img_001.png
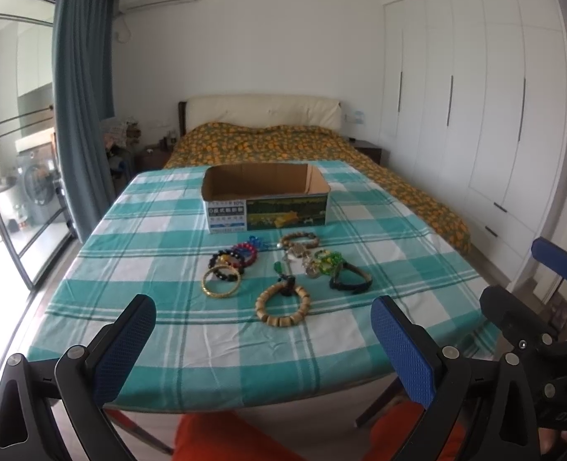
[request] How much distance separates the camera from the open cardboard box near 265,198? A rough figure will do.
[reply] About 0.5 metres.
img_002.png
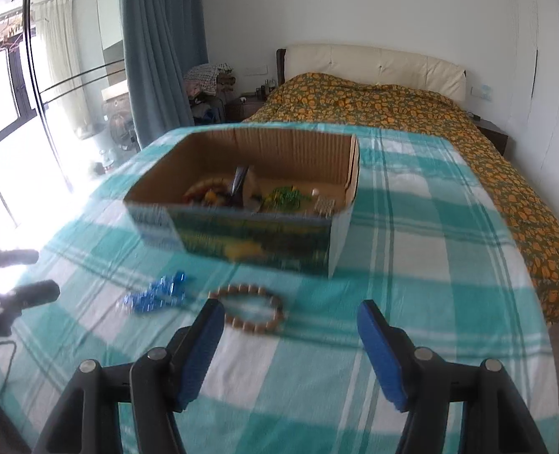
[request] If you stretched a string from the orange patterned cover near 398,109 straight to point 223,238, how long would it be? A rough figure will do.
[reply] About 1.9 metres.
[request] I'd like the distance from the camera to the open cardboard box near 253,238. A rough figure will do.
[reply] About 0.3 metres.
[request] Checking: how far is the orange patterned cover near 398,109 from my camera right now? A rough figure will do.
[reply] About 1.6 metres.
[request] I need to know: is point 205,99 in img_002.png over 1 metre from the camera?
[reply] Yes.
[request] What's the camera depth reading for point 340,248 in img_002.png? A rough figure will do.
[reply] About 0.3 metres.
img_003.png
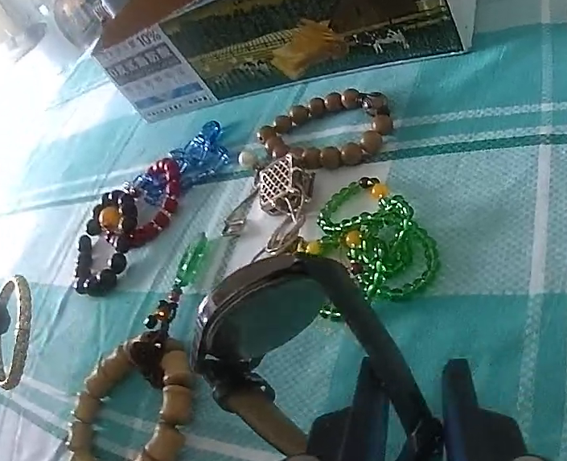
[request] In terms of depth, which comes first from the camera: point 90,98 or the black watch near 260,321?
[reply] The black watch near 260,321.
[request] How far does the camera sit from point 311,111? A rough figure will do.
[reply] About 0.3 metres.
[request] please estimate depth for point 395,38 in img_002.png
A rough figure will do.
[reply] About 1.6 metres.
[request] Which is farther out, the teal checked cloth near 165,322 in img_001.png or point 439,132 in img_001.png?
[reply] Point 439,132 in img_001.png.
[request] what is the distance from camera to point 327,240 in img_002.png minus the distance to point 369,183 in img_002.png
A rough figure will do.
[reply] About -0.2 metres.
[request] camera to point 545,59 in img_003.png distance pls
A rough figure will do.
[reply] About 0.2 metres.
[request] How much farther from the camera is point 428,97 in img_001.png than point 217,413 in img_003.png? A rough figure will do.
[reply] 1.8 metres.
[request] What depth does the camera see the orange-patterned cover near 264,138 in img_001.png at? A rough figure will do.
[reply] About 2.3 metres.
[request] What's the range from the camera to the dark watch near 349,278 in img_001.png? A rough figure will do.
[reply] About 0.4 metres.
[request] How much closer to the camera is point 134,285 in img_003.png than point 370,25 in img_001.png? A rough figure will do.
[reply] 1.9 metres.
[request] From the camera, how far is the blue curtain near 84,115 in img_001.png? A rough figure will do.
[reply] About 1.4 metres.
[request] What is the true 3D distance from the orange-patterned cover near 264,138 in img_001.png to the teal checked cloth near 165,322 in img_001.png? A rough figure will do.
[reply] About 2.2 metres.
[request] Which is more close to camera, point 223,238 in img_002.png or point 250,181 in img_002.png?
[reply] Point 223,238 in img_002.png.
